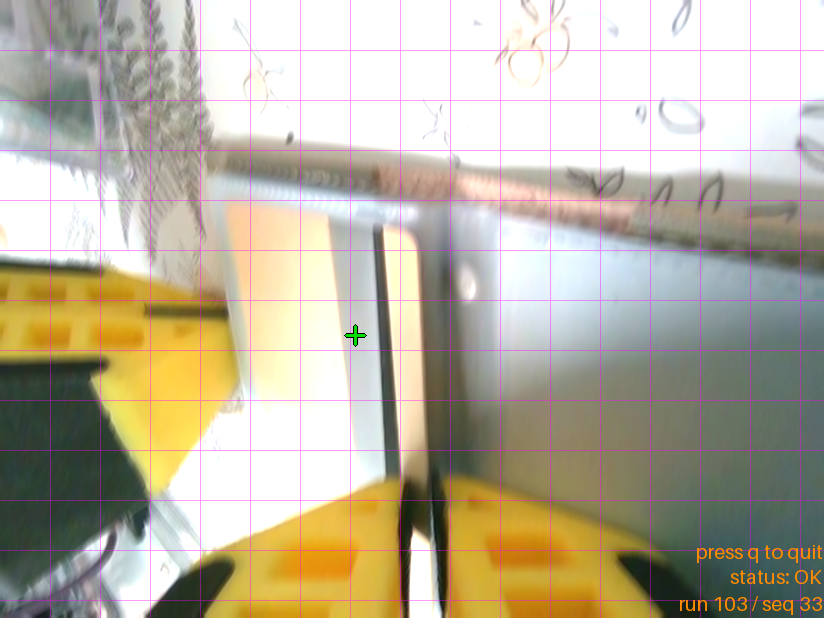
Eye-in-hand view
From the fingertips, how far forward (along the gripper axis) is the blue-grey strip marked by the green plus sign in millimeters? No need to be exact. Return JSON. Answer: {"value_mm": 12}
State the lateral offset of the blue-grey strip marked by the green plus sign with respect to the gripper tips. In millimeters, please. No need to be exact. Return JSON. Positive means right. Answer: {"right_mm": -12}
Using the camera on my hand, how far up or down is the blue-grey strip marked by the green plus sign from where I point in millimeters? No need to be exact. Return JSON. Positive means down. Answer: {"down_mm": -28}
